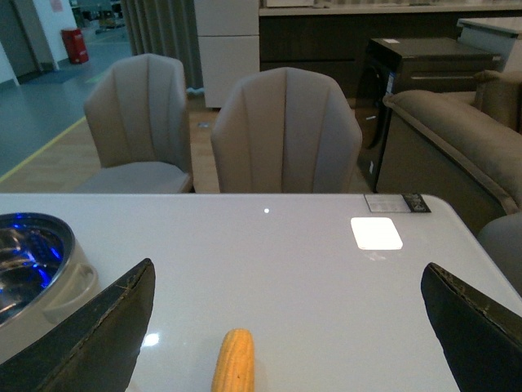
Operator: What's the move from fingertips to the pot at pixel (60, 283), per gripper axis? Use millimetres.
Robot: left 243 mm, down 204 mm, forward 200 mm
